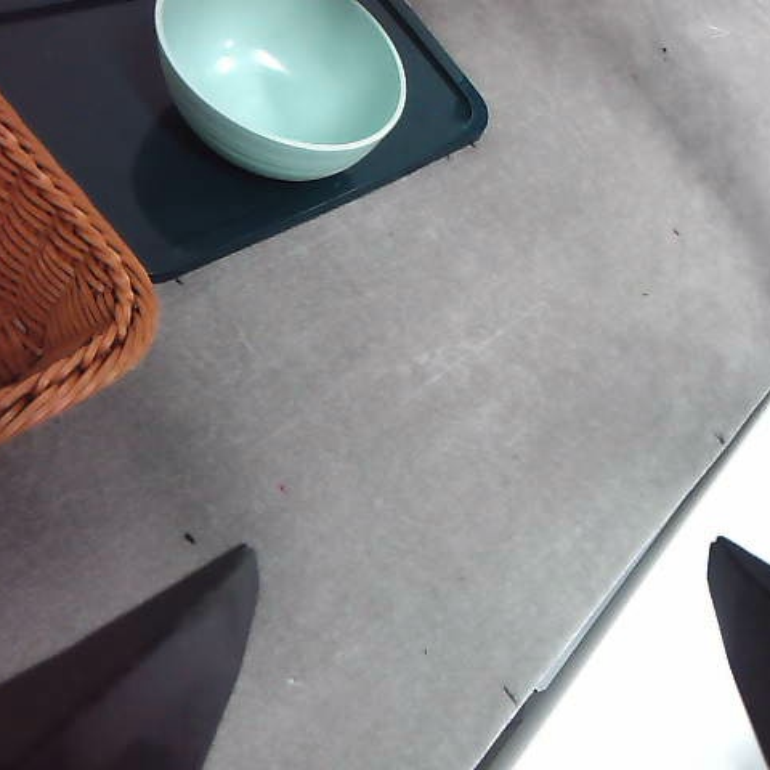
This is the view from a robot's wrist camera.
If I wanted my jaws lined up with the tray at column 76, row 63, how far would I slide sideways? That's 206 millimeters left.
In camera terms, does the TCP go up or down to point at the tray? Up in the wrist-cam view.
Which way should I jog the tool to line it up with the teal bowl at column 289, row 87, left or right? That's left.
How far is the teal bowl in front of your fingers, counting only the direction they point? 342 millimeters forward.
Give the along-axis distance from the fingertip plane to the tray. Approximately 294 millimeters.
